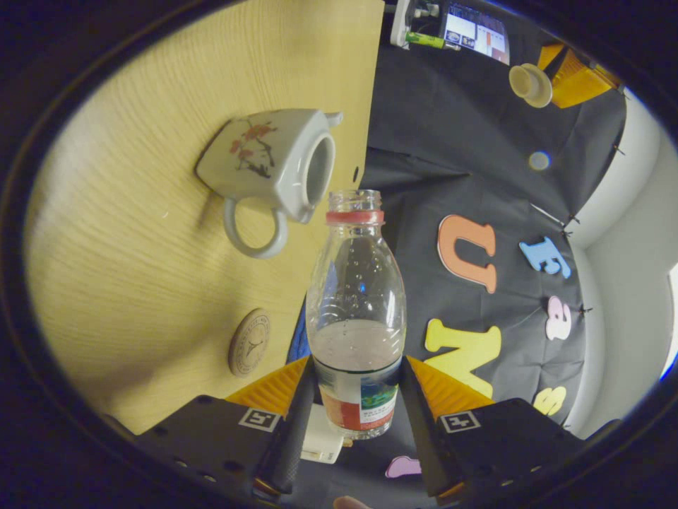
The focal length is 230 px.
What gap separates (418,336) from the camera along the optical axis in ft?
2.01

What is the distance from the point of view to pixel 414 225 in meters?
0.81

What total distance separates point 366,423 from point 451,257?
783 millimetres

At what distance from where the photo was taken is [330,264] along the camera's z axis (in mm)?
108

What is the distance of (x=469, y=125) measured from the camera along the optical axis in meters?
0.69

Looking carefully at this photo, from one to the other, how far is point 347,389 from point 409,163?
1048 mm

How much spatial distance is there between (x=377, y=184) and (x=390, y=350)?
0.90 m

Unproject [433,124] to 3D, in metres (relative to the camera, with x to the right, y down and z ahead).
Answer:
(0.354, -0.588, 0.703)

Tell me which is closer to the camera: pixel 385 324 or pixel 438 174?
pixel 385 324

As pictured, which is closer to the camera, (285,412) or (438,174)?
(285,412)

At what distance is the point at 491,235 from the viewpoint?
0.86 meters

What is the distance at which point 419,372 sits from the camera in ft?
0.34

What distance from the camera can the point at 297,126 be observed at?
0.07m

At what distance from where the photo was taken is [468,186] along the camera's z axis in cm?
93.8

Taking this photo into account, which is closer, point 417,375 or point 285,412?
point 285,412

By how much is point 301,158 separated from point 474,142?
3.119ft

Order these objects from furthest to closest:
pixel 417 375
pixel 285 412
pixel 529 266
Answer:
pixel 529 266 > pixel 417 375 > pixel 285 412

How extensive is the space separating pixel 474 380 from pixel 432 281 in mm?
427

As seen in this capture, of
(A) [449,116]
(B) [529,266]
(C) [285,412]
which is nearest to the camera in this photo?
(C) [285,412]

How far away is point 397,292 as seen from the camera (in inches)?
4.29

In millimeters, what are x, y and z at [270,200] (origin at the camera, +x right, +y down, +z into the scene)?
(-28, -24, 85)

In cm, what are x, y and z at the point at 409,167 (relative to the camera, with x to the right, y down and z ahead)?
(31.4, -45.2, 93.3)

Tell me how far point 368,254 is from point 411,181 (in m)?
0.95
